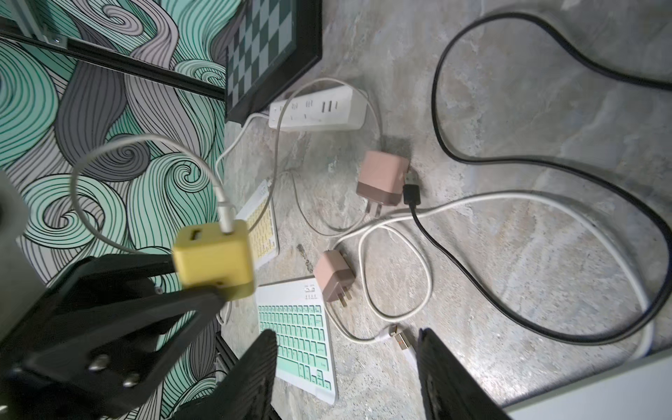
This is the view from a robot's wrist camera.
Claim one: the white power strip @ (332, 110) sits left of the yellow charger plug. Claim two: the white power strip sits right of the yellow charger plug. Which claim is true, the first claim or the second claim?
A) the first claim
B) the second claim
B)
If the yellow charger plug and the white power strip exchange spots in this image, where does the white power strip sit relative to the yellow charger plug, left or right?
A) left
B) right
A)
